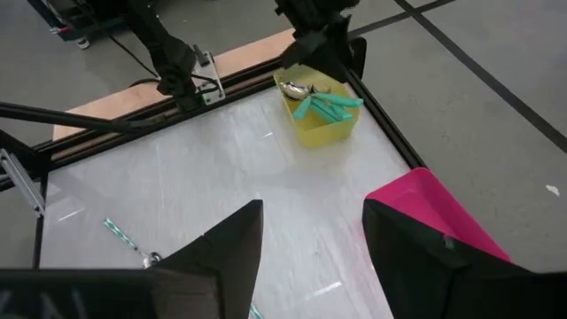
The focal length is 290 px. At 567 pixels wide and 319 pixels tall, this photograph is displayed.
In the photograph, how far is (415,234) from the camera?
0.245 feet

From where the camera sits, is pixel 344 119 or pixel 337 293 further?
pixel 344 119

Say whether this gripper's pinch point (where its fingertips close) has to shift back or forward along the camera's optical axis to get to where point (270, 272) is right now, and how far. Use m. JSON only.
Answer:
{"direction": "forward", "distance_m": 0.372}

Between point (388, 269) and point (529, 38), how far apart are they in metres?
2.463

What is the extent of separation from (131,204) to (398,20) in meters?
2.189

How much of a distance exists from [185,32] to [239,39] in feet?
1.662

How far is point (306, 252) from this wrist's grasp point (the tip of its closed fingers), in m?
0.407

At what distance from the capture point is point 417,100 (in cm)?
168.7

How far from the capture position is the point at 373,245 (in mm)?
96

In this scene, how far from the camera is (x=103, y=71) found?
216.7 centimetres

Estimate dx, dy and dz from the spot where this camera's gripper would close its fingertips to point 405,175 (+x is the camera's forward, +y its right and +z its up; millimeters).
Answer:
(358, 187, -5)

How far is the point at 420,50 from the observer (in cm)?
189.8

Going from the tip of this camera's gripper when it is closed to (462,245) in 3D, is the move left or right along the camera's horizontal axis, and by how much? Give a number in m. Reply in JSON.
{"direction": "right", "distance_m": 0.033}

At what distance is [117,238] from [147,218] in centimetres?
6.5

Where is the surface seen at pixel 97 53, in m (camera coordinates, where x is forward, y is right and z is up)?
(2.289, -1.507, 0.869)

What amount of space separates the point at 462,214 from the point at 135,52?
2.502 meters

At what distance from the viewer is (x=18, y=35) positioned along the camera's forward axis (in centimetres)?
257.5

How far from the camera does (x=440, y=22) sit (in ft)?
6.604

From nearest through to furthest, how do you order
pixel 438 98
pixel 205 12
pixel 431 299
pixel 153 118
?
pixel 431 299 → pixel 153 118 → pixel 438 98 → pixel 205 12

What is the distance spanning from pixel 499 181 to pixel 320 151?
4.121 feet

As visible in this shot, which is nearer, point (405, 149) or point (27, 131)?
point (405, 149)

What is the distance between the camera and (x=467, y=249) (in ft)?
0.218

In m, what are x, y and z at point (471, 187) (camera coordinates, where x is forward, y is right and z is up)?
(1.380, 0.909, -0.127)

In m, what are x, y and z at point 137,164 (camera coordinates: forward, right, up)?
(0.631, -0.325, -0.007)

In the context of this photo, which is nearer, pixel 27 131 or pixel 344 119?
pixel 344 119

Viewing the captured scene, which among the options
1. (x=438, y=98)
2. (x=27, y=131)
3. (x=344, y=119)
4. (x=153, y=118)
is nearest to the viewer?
(x=344, y=119)

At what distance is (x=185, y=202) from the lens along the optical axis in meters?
0.569
